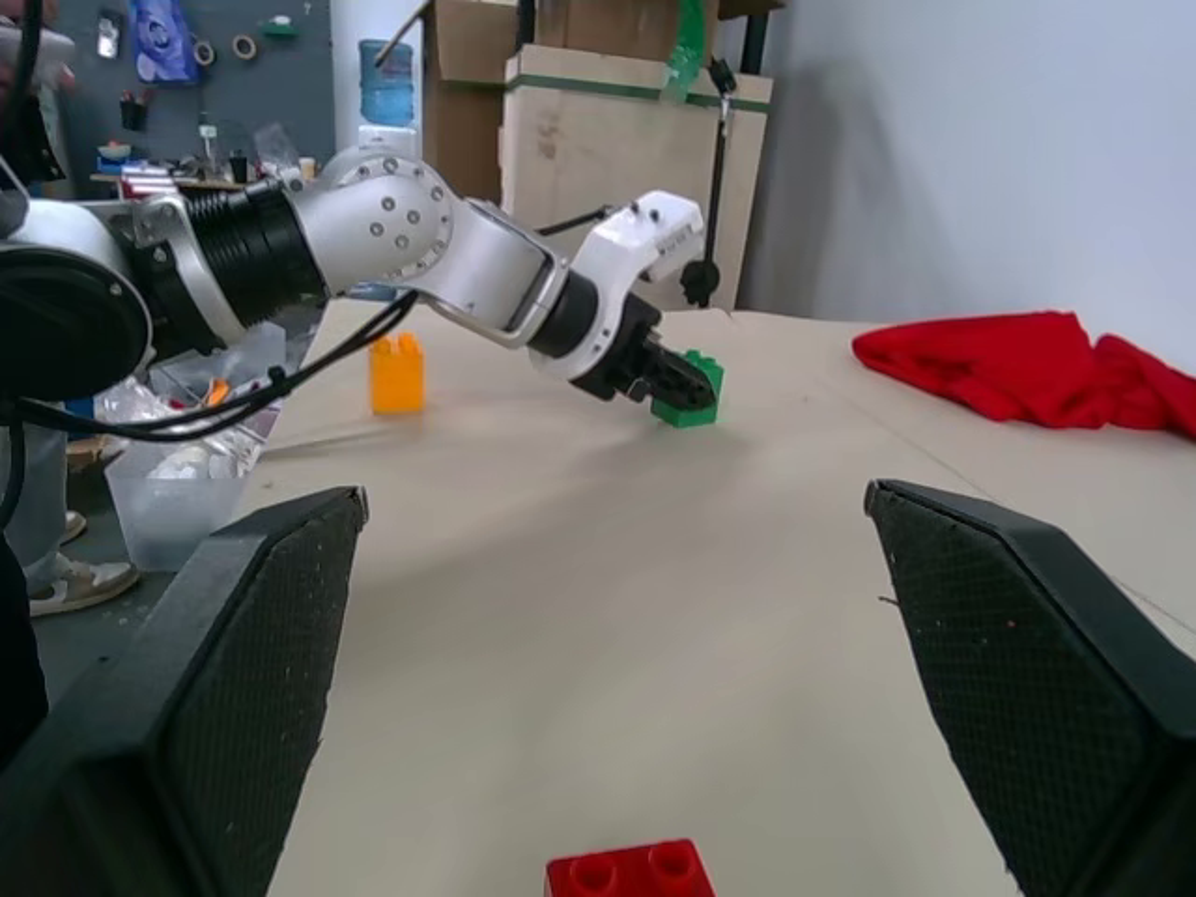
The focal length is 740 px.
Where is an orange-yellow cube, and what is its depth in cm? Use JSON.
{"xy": [397, 370], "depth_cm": 45.1}
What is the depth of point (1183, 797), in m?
0.055
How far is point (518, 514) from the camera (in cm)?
35.3
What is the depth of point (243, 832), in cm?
6.6
